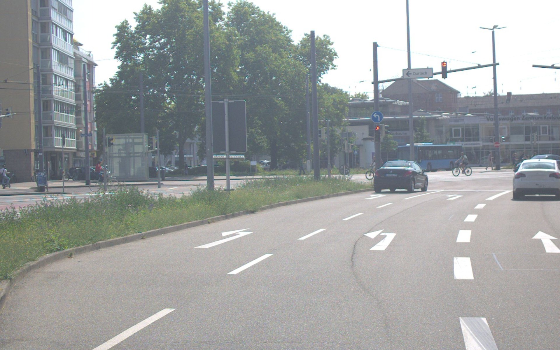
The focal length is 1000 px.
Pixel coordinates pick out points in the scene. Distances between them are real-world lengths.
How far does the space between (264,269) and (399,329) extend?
4.99 m

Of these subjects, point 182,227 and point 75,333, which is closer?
point 75,333

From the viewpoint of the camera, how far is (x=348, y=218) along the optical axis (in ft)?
83.1

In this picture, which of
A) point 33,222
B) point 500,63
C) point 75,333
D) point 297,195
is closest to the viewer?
point 75,333

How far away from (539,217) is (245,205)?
7681 mm

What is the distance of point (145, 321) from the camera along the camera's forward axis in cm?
946

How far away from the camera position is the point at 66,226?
53.4 ft

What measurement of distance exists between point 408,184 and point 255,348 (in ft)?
115

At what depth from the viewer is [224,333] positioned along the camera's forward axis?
8963 millimetres

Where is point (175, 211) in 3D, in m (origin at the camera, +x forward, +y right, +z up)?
(21.74, -2.24, -0.86)

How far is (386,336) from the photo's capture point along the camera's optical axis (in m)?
8.79

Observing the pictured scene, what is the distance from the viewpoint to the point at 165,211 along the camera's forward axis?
73.8ft

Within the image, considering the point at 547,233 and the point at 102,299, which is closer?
the point at 102,299

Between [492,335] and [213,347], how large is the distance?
8.26 ft

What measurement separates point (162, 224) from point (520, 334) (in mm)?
12451

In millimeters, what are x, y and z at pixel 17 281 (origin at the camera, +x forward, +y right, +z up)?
(11798, -3081, -1285)

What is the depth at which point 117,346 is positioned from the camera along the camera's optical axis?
825 cm

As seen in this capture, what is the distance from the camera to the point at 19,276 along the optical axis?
11.9 metres

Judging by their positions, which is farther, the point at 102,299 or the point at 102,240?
the point at 102,240

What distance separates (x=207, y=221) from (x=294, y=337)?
14494 millimetres

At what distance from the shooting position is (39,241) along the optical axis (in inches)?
582

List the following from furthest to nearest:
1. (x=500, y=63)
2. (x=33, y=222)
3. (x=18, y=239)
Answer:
(x=500, y=63)
(x=33, y=222)
(x=18, y=239)

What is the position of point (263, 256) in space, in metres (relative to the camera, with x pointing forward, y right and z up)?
(15.87, -0.24, -1.34)
